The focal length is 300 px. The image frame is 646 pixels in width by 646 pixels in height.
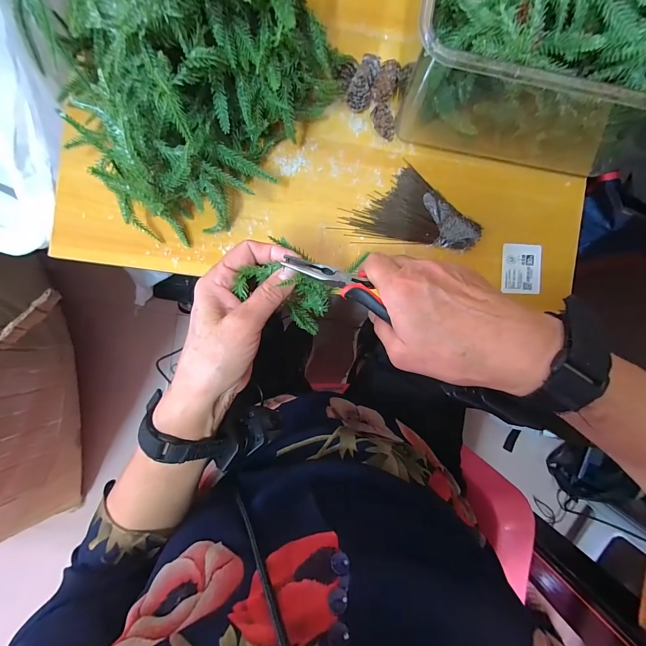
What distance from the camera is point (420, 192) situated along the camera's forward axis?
13.59 inches

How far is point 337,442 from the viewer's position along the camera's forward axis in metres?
0.300

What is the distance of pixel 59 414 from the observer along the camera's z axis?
58.4 centimetres

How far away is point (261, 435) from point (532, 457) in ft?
3.010

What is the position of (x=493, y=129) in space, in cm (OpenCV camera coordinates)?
(17.8, -20.2, 31.7)

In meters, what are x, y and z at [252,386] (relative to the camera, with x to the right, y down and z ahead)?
(-0.094, 0.085, 0.408)

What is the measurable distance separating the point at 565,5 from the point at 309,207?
250 millimetres

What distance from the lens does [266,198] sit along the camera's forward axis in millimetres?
341

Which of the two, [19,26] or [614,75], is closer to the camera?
[614,75]

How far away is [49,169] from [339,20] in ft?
1.181

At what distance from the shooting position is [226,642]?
0.159 metres

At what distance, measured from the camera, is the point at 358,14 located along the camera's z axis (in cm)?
34.0

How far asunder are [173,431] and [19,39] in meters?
0.383

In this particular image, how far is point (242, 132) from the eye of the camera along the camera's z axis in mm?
310

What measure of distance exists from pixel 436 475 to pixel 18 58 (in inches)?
22.70

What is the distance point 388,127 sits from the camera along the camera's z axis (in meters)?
0.334

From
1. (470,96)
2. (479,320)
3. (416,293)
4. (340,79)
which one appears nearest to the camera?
(479,320)

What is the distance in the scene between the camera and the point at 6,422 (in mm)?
436

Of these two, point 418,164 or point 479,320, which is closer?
point 479,320

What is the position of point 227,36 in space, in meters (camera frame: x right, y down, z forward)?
(-0.076, -0.229, 0.243)

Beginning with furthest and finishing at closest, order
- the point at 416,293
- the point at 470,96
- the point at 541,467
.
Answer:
the point at 541,467 > the point at 470,96 > the point at 416,293

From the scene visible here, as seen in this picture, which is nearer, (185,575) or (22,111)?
(185,575)

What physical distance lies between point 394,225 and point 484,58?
158mm
